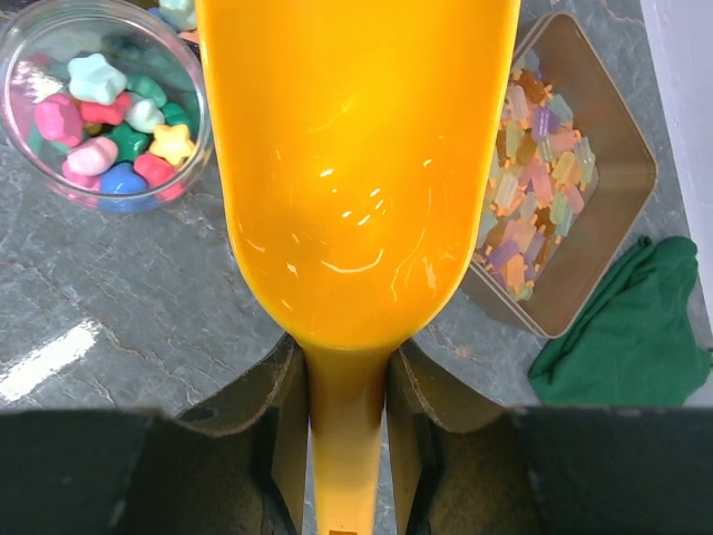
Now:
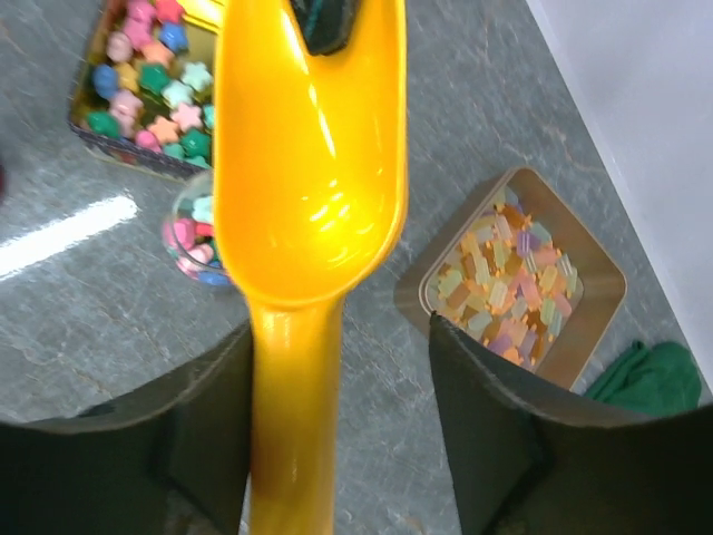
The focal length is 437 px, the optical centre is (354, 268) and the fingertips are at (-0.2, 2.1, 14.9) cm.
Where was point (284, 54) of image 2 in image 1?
out of view
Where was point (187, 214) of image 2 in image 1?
[61, 87]
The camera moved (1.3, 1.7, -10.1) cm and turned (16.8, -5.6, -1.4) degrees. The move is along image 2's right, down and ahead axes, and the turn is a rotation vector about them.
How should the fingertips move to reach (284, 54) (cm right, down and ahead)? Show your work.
Same point in image 1: out of view, so can't triangulate
Estimated depth: about 13.7 cm
Right of the camera = (x - centre x) * depth / focal length = (284 - 354) * 13.7 / 437 = -2.2 cm
Down from the camera = (y - centre y) * depth / focal length = (54 - 268) * 13.7 / 437 = -6.7 cm
From the fingertips = (right, down, depth) - fingertips = (-2.2, -6.7, 13.7) - (-0.2, 2.1, 14.9) = (-2.0, -8.8, -1.2) cm
Would closing now pinch that exact spot? no
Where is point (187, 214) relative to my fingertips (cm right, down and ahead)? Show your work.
Same point in image 1: (61, 87)
Lens distortion: small
Without the rotation = (61, 87) rotated by (-16.8, 5.6, 1.4) degrees = (140, 225)
Shift in x = 140 - 187 = -47 px
Pixels from centre = 140 - 354 = -214 px
Depth = (focal length * move right - pixels from centre * move ahead) / shift = (437 * 1.3 - (-214) * (-10.1)) / (-47) = (568.1 - 2161.4) / (-47) = -1593.3 / (-47) = 33.9 cm
Right of the camera = (x - centre x) * depth / focal length = (187 - 354) * 33.9 / 437 = -13.0 cm
Down from the camera = (y - centre y) * depth / focal length = (214 - 268) * 33.9 / 437 = -4.2 cm
From the fingertips = (right, down, depth) - fingertips = (-13.0, -4.2, 33.9) - (-0.2, 2.1, 14.9) = (-12.8, -6.3, 19.0) cm
Would closing now pinch that exact spot? no
